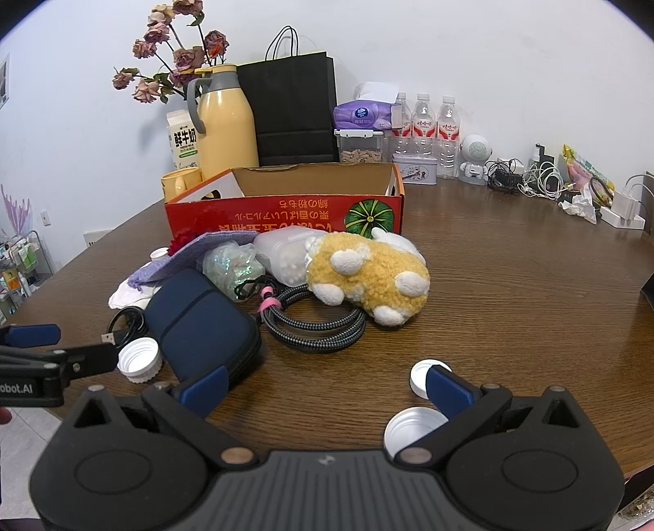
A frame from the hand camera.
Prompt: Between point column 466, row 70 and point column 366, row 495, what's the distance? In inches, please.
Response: Roughly 35.1 inches in a straight line.

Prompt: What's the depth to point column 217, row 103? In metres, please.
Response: I'd estimate 0.523 metres.

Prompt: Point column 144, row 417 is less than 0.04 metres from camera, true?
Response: No.

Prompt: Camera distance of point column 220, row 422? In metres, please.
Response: Estimated at 0.183 metres.

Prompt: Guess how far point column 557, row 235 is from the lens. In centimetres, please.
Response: Around 41.8 centimetres.

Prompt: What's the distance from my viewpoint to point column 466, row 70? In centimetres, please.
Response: About 57.2 centimetres from the camera.

